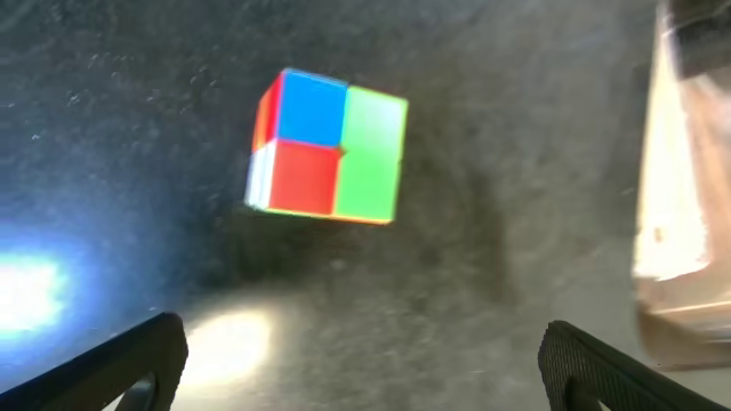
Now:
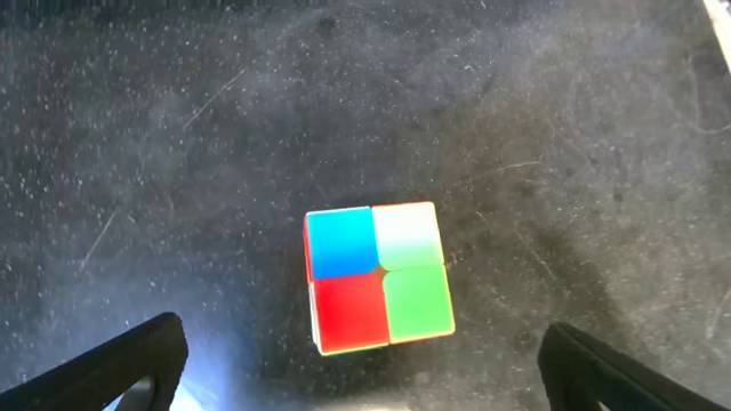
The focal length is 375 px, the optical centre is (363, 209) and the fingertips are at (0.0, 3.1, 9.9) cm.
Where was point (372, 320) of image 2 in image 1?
[321, 191]
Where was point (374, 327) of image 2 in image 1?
[320, 198]
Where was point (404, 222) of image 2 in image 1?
[375, 111]
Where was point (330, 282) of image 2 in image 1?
[291, 145]
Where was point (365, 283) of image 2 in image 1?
[323, 156]
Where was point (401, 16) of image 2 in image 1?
out of view
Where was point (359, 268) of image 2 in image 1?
[321, 141]
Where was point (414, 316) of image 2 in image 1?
[359, 199]
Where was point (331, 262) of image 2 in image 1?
[297, 125]
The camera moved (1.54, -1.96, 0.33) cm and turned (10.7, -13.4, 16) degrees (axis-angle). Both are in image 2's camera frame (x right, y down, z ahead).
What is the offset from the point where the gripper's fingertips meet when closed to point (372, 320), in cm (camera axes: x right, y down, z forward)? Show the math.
Same point in image 1: (321, 191)
Lens distortion: small
With the camera's turn undone = (321, 191) rotated by (-10.7, 13.4, -16) degrees = (415, 261)
Shift in y = 261 - 320 = -59 px
Pixels from centre = 261 - 209 = 52 px
Depth = (focal length * move down - pixels from centre * move ahead) / shift = (375 * (-1.96) - 52 * 0.33) / (-59) = (-735 - 17.16) / (-59) = -752.16 / (-59) = 12.7 cm
Right of the camera = (x - centre x) * depth / focal length = (372 - 363) * 12.7 / 375 = 0.3 cm
Down from the camera = (y - centre y) * depth / focal length = (320 - 209) * 12.7 / 375 = 3.8 cm
From the fingertips = (right, down, depth) - fingertips = (0.3, 3.8, 12.7) - (0.0, 3.1, 9.9) = (0.3, 0.7, 2.8) cm
Between the fingers? no
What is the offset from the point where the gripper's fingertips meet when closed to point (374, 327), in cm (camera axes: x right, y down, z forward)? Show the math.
Same point in image 1: (320, 198)
Lens distortion: small
With the camera's turn undone = (320, 198) rotated by (-10.7, 13.4, -16) degrees = (416, 268)
Shift in y = 268 - 327 = -59 px
Pixels from centre = 268 - 209 = 59 px
Depth = (focal length * move down - pixels from centre * move ahead) / shift = (375 * (-1.96) - 59 * 0.33) / (-59) = (-735 - 19.47) / (-59) = -754.47 / (-59) = 12.8 cm
Right of the camera = (x - centre x) * depth / focal length = (374 - 363) * 12.8 / 375 = 0.4 cm
Down from the camera = (y - centre y) * depth / focal length = (327 - 209) * 12.8 / 375 = 4.0 cm
From the fingertips = (right, down, depth) - fingertips = (0.4, 4.0, 12.8) - (0.0, 3.1, 9.9) = (0.4, 0.9, 2.9) cm
Between the fingers? no
